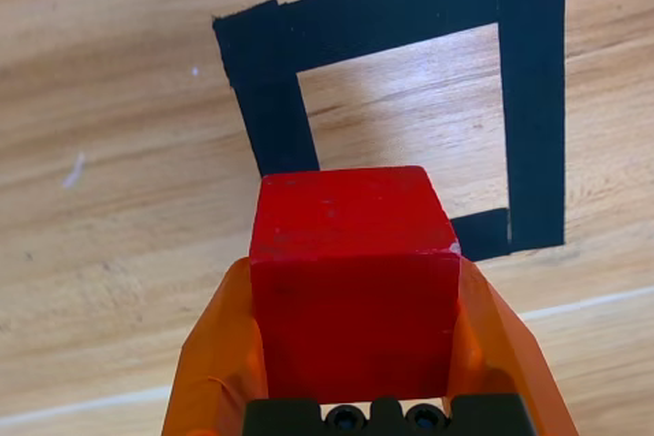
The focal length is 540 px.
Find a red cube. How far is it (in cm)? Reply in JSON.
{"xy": [355, 252], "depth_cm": 10.5}
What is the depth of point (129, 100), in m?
0.167
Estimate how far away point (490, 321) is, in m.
0.108
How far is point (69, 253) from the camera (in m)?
0.191
